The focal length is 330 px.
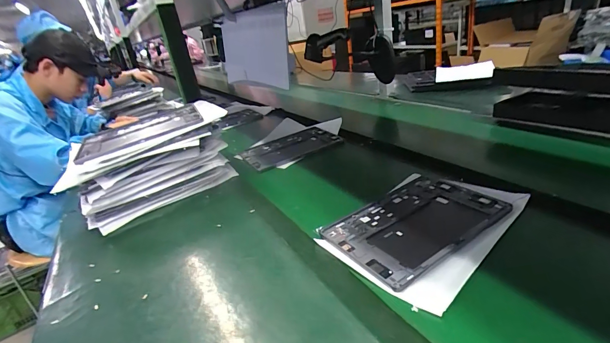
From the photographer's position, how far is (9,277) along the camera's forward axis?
148.1 cm

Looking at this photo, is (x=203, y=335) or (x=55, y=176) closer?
(x=203, y=335)

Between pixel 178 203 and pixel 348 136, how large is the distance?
0.48 metres

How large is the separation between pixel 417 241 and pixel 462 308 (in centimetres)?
12.4

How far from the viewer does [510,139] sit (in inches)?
30.64

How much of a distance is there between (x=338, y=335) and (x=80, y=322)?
36.4cm

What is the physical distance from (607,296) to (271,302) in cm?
41.8

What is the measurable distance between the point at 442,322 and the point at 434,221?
7.56 inches

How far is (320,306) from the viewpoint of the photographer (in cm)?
39.4

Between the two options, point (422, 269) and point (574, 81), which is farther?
point (574, 81)

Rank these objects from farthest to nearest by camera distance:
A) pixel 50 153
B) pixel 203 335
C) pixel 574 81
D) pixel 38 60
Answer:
pixel 38 60 > pixel 50 153 > pixel 574 81 > pixel 203 335

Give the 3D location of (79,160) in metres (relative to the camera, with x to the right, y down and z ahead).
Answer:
(-0.439, -0.022, 0.647)

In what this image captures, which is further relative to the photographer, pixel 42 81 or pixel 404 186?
pixel 42 81

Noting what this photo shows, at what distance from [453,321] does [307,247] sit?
0.22 meters

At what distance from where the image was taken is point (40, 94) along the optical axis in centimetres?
121.1

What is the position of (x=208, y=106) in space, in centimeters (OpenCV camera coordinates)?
(-23.4, -15.6, 80.5)

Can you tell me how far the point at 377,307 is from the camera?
1.249 ft

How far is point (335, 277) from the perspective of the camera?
43.3 cm

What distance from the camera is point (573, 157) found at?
0.66 metres

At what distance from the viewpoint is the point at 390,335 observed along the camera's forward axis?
34.3cm

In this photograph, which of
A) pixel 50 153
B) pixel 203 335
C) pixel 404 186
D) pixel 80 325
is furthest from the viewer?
pixel 50 153

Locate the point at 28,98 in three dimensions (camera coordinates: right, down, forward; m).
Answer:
(-0.948, -0.250, 1.140)

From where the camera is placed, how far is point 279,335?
37.2 cm
